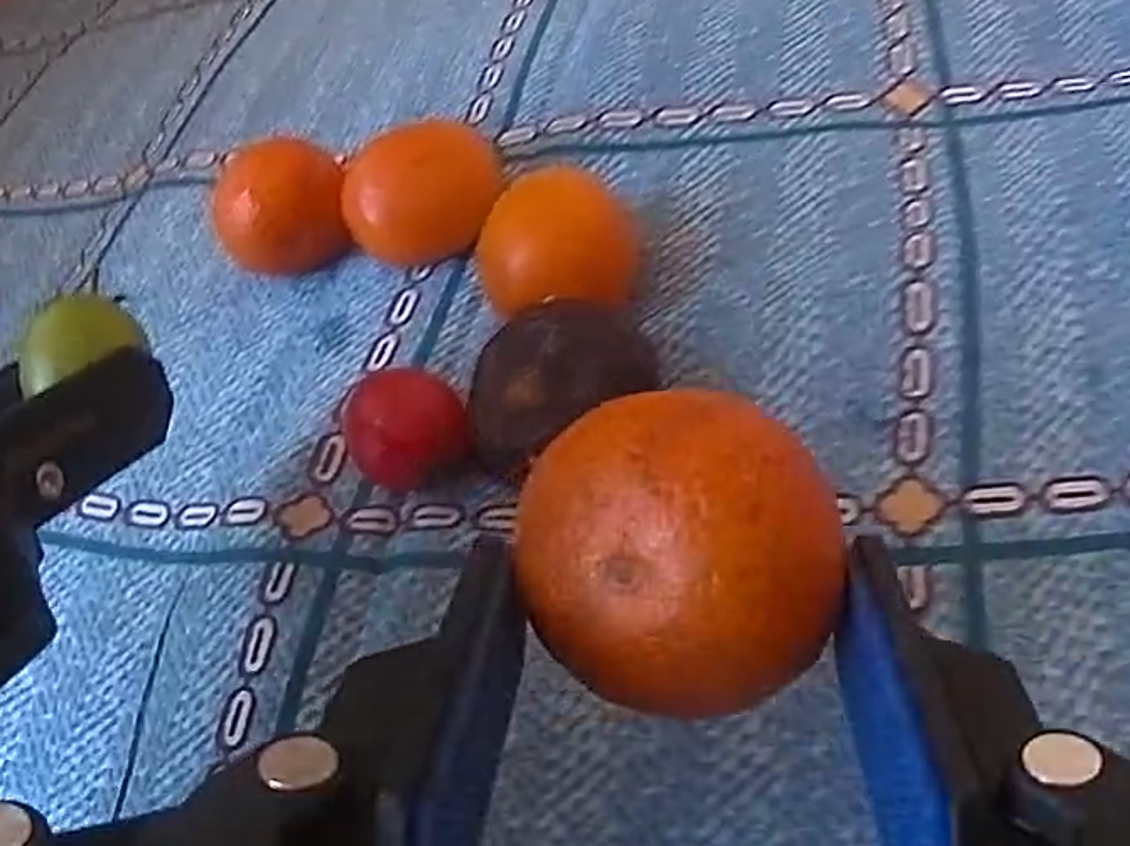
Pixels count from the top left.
If you rotated this photo by 180 degrees, would the large orange located at 677,531 be the lower of the two, compared with the dark brown fruit located at 564,356?
[a] no [b] yes
a

To stretch a string straight from the camera to one object, which needs the longer string, the large orange located at 677,531 or the dark brown fruit located at 564,356?
[a] the dark brown fruit [b] the large orange
a

If both were identical tools, which would look smaller to this wrist camera, the dark brown fruit located at 564,356 or the large orange located at 677,531?
[a] the large orange [b] the dark brown fruit
b

In pixel coordinates where y counts downward from the top row, which of the large orange located at 677,531 or the dark brown fruit located at 564,356 has the smaller y value?
[a] the large orange [b] the dark brown fruit
b

